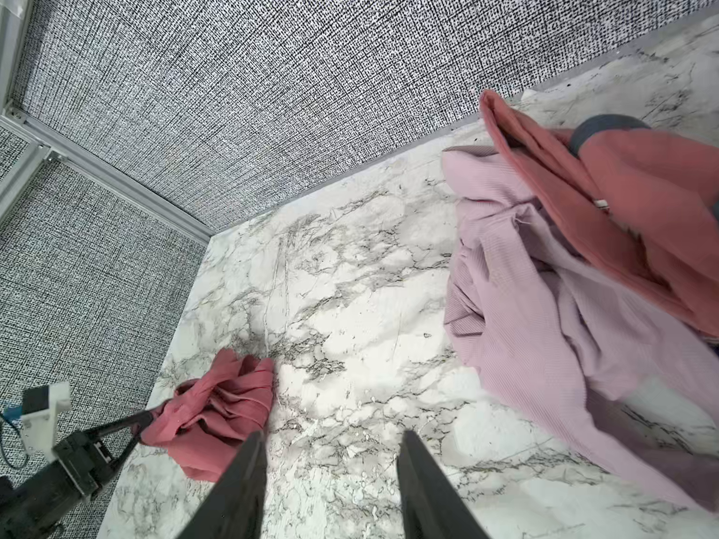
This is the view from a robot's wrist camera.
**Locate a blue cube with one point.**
Blue cube not visible

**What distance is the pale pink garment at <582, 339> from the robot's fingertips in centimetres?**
19.5

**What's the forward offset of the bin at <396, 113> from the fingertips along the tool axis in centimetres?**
No bin in this image

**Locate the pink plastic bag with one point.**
Not found

